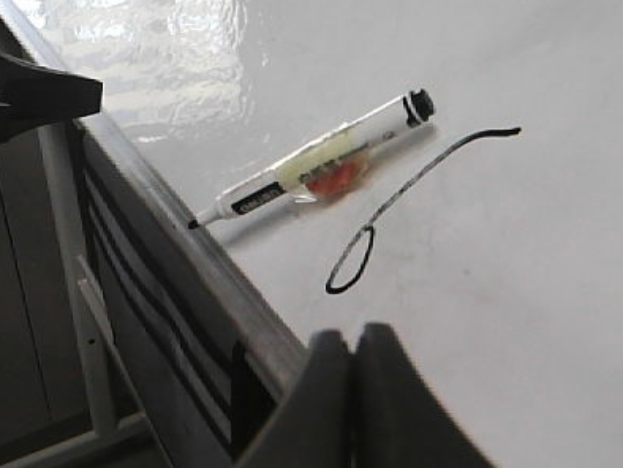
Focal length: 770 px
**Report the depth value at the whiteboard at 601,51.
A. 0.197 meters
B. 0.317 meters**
B

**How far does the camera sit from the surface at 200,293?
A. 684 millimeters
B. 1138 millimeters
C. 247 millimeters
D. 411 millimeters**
D

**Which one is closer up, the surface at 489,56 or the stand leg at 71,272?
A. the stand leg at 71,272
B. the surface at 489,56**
B

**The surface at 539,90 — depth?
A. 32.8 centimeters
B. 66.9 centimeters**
A

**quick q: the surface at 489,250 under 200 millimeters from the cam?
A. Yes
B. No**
B

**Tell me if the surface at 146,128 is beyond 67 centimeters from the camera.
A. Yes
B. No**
B

